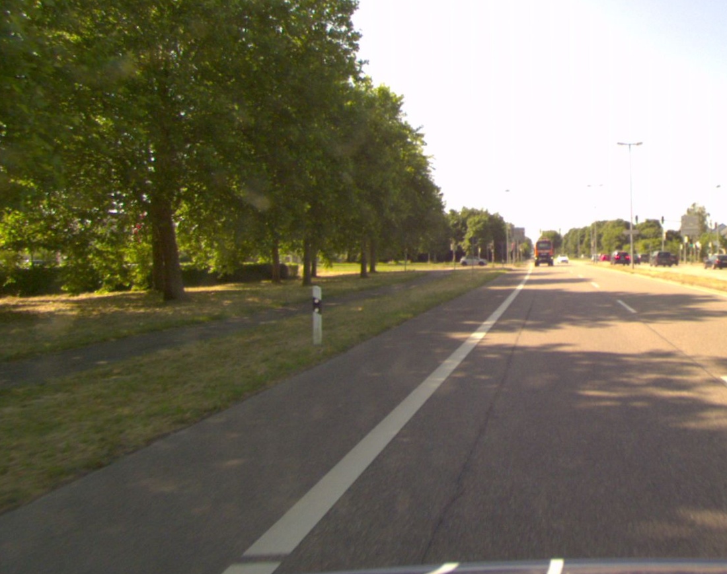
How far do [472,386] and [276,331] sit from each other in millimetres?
8151

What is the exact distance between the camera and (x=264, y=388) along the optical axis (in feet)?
27.4

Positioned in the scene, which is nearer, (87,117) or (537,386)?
(537,386)

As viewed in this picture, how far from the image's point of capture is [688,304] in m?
15.7

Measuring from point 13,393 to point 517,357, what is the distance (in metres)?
7.15

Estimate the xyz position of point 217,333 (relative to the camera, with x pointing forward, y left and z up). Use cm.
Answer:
(1663, 316, -110)

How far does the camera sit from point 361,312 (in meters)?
18.9

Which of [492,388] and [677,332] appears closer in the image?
[492,388]

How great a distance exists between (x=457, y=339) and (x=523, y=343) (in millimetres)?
1661

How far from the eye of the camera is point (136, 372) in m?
10.8

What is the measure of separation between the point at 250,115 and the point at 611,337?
55.2ft

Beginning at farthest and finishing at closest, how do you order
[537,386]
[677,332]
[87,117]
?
[87,117]
[677,332]
[537,386]

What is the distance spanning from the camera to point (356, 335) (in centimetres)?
1328

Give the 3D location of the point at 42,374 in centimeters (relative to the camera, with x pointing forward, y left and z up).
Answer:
(1210, 483, -139)

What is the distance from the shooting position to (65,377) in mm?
11675

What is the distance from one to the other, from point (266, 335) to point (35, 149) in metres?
5.23

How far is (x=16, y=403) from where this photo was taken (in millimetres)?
9193

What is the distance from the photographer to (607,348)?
9621mm

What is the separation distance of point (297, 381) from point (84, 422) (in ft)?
7.71

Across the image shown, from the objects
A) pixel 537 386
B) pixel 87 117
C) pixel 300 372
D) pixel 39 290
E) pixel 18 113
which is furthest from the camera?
pixel 39 290

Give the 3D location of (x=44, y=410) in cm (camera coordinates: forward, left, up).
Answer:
(872, 346, -142)

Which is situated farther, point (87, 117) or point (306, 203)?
point (306, 203)

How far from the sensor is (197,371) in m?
10.4
